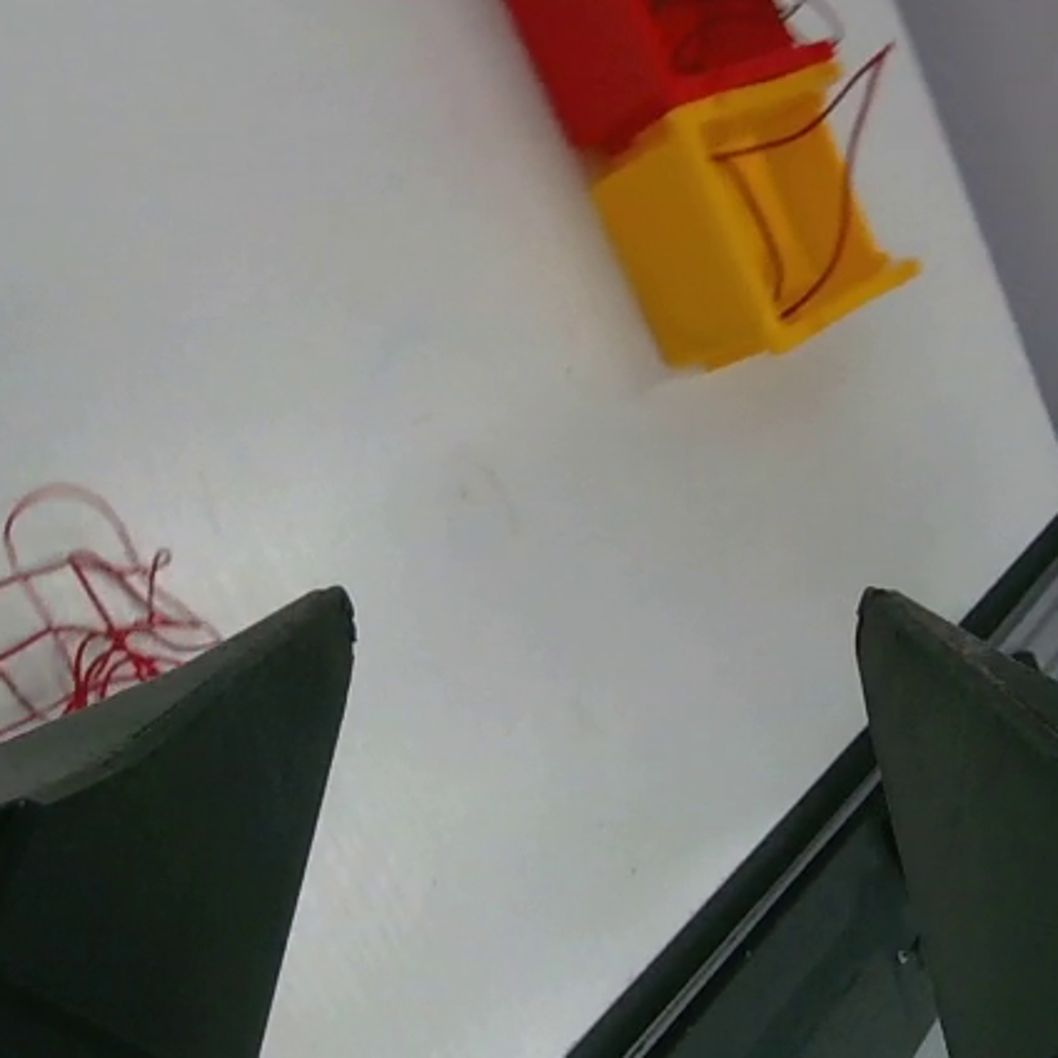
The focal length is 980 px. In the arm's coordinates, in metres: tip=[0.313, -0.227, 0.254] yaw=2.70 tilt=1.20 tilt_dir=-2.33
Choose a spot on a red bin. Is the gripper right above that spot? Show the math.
Red bin: at (615, 8)
Where the gripper would land: (156, 656)
Gap right in the picture: about 0.143 m
Gap up in the picture: about 0.280 m
Picture right, in the arm's axes = (cos(yaw), sin(yaw)) = (cos(2.70), sin(2.70)) = (-0.904, 0.427)
Picture up, in the arm's axes = (-sin(yaw), cos(yaw)) = (-0.427, -0.904)
Move = gap right * picture right + gap up * picture up = 0.143 * (-0.904, 0.427) + 0.280 * (-0.427, -0.904) = (-0.249, -0.192) m
Target = tip + move = (0.313, -0.227) + (-0.249, -0.192) = (0.064, -0.419) m
Length of the move = sqrt((-0.249)^2 + (-0.192)^2) = 0.314 m
Lined up (within 0.02 m)? 0.314 >= 0.02, so no
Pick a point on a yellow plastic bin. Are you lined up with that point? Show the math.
Yellow plastic bin: at (724, 243)
Where the gripper would land: (156, 656)
Gap right in the picture: about 0.204 m
Gap up in the picture: about 0.187 m
Picture right, in the arm's axes = (cos(yaw), sin(yaw)) = (cos(2.70), sin(2.70)) = (-0.904, 0.427)
Picture up, in the arm's axes = (-sin(yaw), cos(yaw)) = (-0.427, -0.904)
Move = gap right * picture right + gap up * picture up = 0.204 * (-0.904, 0.427) + 0.187 * (-0.427, -0.904) = (-0.264, -0.082) m
Target = tip + move = (0.313, -0.227) + (-0.264, -0.082) = (0.049, -0.309) m
Length of the move = sqrt((-0.264)^2 + (-0.082)^2) = 0.276 m
Lined up (within 0.02 m)? 0.276 >= 0.02, so no
